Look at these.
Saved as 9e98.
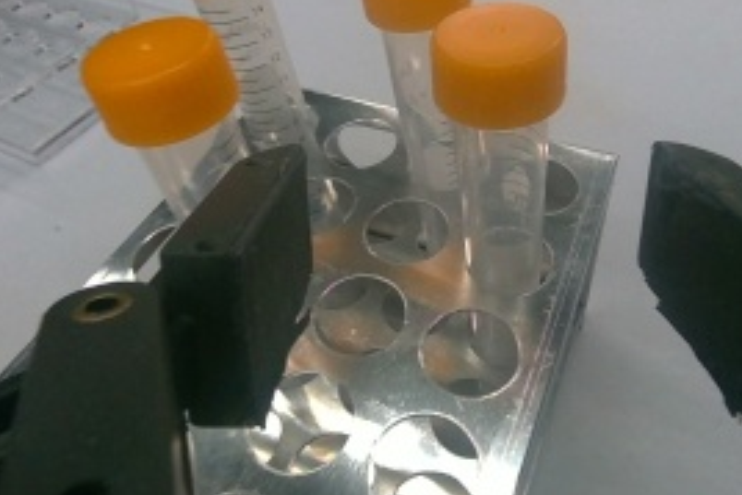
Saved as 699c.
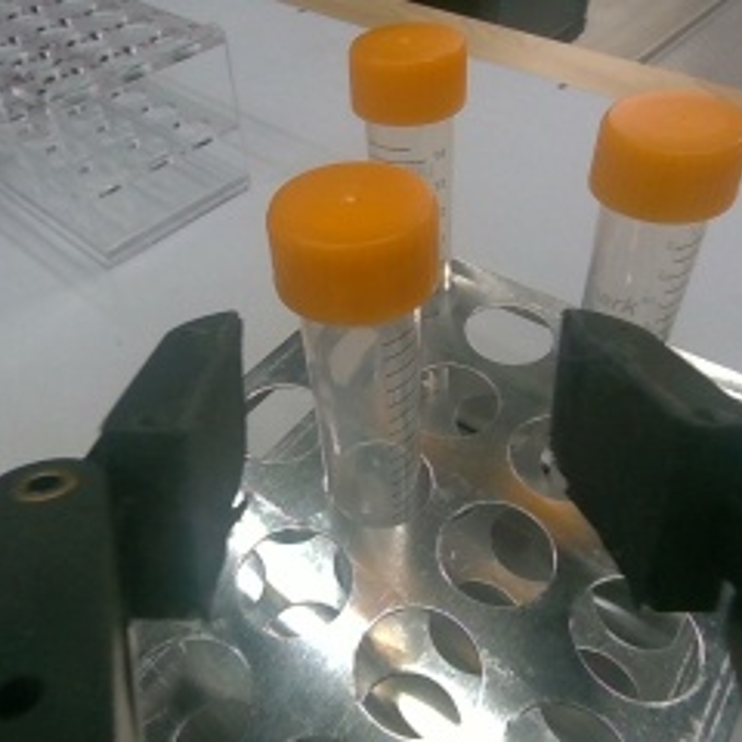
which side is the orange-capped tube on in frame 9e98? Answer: Right
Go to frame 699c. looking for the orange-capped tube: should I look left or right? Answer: Right
